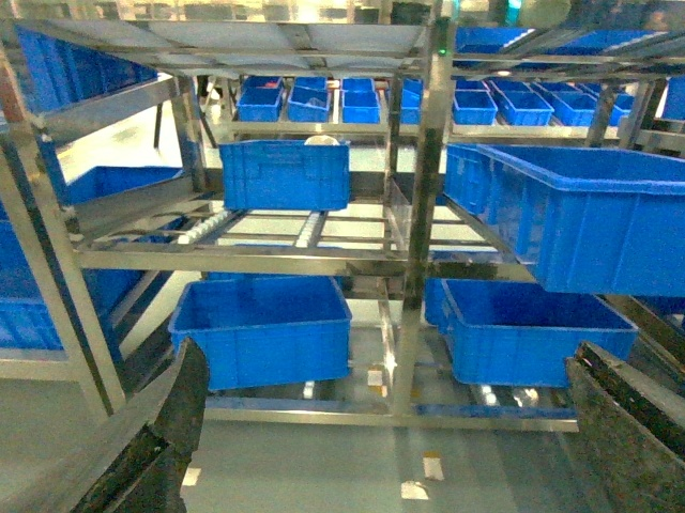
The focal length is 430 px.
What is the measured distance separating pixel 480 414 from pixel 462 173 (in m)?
0.63

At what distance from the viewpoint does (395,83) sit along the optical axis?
1279mm

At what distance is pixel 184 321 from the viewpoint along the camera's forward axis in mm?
1091

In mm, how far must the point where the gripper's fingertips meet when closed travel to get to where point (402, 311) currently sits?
761

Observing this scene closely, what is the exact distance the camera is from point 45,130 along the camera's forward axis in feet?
2.41

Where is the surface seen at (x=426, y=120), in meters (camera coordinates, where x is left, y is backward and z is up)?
(-0.116, -0.665, 0.228)

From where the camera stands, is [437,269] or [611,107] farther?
[611,107]

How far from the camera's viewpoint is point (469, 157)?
112.3 centimetres

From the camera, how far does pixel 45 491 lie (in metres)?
0.07

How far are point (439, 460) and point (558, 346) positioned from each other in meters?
0.46

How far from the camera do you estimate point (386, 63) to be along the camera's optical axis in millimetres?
975

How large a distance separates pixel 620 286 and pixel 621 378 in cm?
65.5

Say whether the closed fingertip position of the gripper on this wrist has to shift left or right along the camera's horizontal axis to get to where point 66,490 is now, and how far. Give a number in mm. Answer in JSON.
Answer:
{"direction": "left", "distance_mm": 52}

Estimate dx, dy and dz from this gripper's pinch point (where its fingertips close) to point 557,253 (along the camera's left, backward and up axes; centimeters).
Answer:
(-28.8, -52.2, 4.3)

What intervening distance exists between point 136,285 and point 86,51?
0.58 meters

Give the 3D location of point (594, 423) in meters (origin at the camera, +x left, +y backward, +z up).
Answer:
(-0.050, -0.089, -0.032)

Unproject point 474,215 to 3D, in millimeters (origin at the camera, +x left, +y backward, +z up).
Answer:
(-310, -1089, 133)

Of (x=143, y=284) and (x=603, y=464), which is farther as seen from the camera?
(x=143, y=284)

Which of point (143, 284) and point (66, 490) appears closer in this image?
point (66, 490)

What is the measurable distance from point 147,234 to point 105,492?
3.406 feet

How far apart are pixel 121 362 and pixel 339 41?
2.648 feet

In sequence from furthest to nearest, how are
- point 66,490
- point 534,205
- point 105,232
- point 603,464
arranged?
1. point 105,232
2. point 534,205
3. point 603,464
4. point 66,490

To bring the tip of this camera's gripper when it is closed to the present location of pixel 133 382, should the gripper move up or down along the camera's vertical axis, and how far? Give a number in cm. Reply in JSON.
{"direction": "down", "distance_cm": 25.7}

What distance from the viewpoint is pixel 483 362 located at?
1.07 meters

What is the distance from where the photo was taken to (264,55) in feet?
2.94

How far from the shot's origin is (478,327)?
1030 mm

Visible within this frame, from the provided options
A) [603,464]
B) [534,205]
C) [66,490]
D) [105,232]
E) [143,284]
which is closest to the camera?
[66,490]
